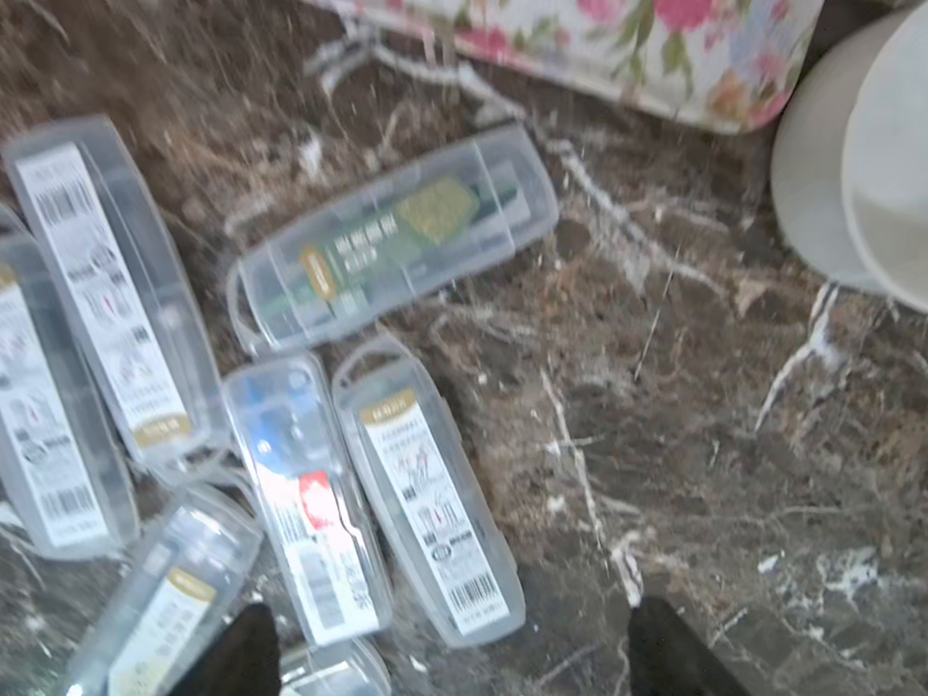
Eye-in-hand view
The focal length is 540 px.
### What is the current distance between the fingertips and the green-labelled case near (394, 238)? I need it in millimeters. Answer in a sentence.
Measured at the fingertips, my distance to the green-labelled case is 147 millimeters.

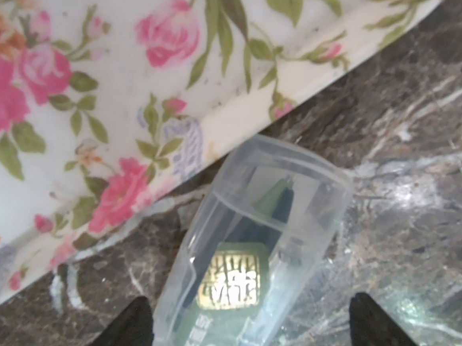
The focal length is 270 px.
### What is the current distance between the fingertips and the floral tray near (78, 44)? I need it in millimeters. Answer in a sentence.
Measured at the fingertips, my distance to the floral tray near (78, 44) is 99 millimeters.

